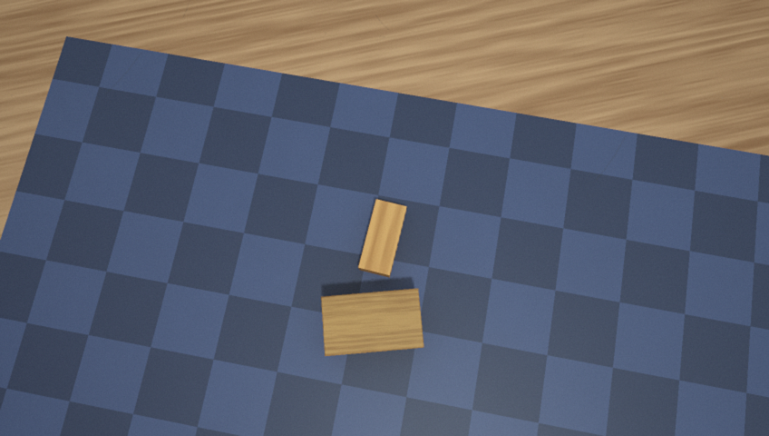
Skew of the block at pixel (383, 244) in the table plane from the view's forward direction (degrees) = 17
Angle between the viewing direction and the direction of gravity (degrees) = 12
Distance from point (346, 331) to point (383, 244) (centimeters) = 5
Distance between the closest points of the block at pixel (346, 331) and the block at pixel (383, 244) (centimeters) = 1
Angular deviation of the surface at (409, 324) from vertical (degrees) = 90
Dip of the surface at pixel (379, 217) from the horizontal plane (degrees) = 0
